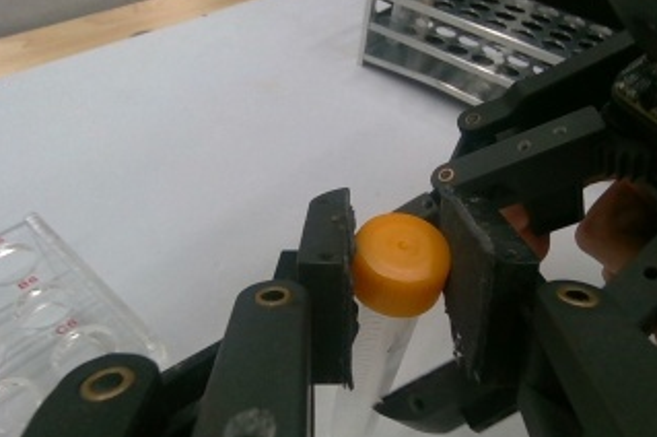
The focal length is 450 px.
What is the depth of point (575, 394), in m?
0.057
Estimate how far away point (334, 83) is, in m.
0.399
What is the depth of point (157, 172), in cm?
29.4
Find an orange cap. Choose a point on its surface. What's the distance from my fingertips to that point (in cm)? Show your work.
Where the fingertips would meet: at (390, 228), depth ≈ 11.2 cm
Orange cap: at (402, 250), depth ≈ 9.0 cm
Forward = object depth - fingertip depth = 9.0 - 11.2 = -2.2 cm
Right of the fingertips ≈ 0.1 cm
Down from the fingertips ≈ 0.4 cm
Total distance = sqrt(forward^2 + right^2 + down^2) = sqrt((-2.2)^2 + 0.1^2 + 0.4^2) = 2.2 cm
